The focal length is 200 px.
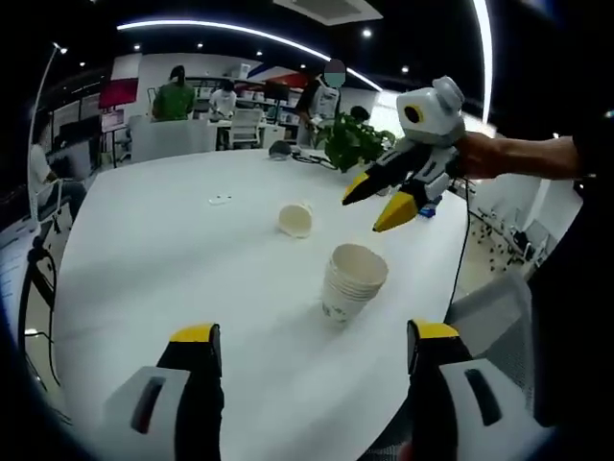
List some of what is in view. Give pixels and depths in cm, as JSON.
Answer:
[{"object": "single cream-white paper cup", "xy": [295, 217], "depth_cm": 43.1}, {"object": "round white table", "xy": [173, 259], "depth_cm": 30.1}]

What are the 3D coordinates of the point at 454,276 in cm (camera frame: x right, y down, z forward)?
(38.2, 12.5, 43.4)

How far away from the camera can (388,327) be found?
11.08 inches

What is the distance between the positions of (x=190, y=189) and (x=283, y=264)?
0.41 metres

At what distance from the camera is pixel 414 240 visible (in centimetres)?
55.2

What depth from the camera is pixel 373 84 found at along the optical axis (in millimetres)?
4602

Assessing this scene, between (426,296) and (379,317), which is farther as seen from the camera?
(426,296)

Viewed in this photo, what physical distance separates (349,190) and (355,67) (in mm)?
5777

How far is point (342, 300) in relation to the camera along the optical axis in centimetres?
23.1

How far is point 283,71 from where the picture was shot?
446.5cm

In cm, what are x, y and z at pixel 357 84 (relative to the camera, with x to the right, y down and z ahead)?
(139.2, -436.6, 490.2)

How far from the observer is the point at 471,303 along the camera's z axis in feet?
0.99

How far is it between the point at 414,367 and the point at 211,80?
540.7cm

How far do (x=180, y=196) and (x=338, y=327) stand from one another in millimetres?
529

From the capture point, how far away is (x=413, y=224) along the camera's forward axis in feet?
2.16

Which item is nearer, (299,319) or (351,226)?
(299,319)

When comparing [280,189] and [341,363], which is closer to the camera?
[341,363]

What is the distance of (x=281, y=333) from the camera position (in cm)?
24.5
